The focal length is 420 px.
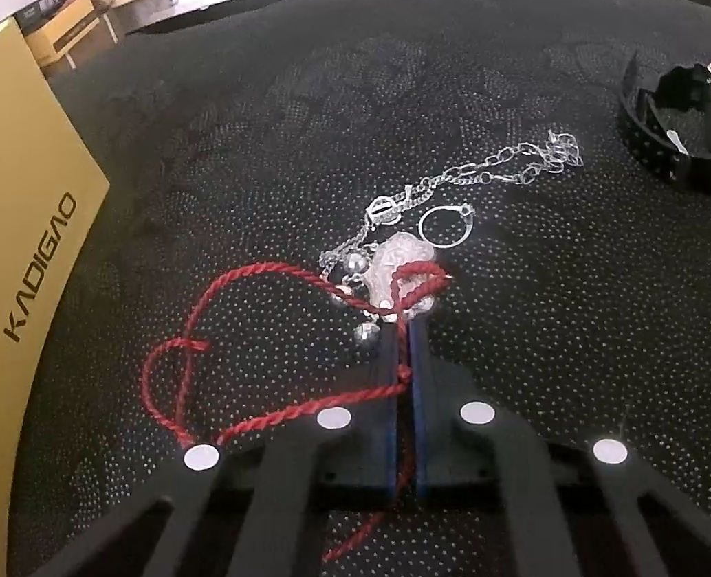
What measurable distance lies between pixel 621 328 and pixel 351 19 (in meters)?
0.260

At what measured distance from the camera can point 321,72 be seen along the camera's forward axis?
21.8cm

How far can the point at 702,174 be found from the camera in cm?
12.5

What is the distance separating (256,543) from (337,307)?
96mm

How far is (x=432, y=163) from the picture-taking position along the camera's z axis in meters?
0.169

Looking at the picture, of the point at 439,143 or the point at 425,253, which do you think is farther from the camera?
the point at 439,143

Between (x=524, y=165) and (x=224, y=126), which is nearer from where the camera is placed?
(x=524, y=165)

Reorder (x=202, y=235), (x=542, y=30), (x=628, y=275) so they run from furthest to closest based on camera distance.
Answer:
(x=542, y=30)
(x=202, y=235)
(x=628, y=275)

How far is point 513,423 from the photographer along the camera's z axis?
0.075m

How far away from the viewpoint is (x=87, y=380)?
0.143m

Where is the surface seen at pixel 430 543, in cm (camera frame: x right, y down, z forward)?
(1.9, 7.2, 10.1)

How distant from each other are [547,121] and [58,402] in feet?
0.822

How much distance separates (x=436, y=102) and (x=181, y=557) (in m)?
0.202

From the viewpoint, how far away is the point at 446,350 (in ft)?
0.423

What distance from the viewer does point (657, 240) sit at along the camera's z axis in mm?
132

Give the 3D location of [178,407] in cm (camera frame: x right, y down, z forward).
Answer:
(-6.1, 4.2, 13.3)

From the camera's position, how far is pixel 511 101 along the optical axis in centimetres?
18.2

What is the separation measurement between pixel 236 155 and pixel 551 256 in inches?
5.84

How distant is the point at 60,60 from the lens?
0.856 m

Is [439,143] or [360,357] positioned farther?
[439,143]

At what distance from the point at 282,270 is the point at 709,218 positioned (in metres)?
0.178

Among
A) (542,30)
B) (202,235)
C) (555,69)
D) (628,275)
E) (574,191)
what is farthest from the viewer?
(542,30)

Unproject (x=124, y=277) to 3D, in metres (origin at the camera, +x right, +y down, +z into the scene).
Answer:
(-0.102, -0.001, 0.166)
